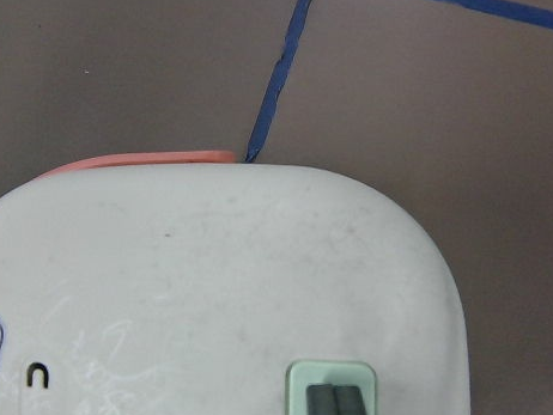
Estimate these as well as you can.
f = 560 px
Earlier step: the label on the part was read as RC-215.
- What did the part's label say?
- RC-215
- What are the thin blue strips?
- They are strips of blue tape.
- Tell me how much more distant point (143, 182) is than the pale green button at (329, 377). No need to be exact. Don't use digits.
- One inch.
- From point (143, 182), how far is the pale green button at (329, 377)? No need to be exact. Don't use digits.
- Three inches.
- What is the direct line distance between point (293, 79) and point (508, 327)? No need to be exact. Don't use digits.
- Eight inches.
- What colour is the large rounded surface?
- White
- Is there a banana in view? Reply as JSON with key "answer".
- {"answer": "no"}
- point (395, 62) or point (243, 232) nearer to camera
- Point (243, 232).
